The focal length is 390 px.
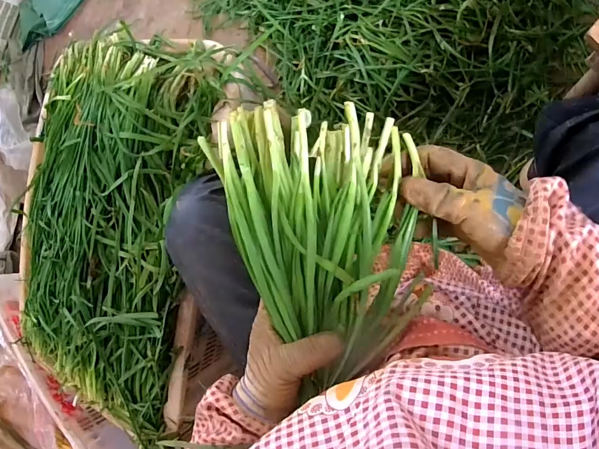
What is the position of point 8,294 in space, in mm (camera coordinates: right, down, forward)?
(-794, 183, 834)

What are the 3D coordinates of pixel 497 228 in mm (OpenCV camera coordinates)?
(140, 2, 252)

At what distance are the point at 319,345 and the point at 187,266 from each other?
0.184 m

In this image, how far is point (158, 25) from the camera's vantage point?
1.009 meters

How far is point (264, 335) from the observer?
0.339 m

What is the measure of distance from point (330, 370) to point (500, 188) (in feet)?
0.669

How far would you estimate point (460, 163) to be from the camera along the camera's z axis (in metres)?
0.283

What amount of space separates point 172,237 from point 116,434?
2.100 feet

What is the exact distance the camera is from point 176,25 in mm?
982

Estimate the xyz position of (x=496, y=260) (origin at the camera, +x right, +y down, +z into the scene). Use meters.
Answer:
(0.149, 0.027, 0.269)

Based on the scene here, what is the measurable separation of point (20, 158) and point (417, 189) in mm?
1275

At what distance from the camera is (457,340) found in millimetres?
278

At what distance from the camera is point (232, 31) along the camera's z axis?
0.909 metres

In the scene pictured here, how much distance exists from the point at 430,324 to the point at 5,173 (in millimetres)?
1420

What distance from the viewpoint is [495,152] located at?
689 millimetres

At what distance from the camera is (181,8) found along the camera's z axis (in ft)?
3.210

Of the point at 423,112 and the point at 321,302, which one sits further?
the point at 423,112

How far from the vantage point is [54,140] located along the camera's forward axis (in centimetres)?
59.1

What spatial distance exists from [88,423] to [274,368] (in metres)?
0.755
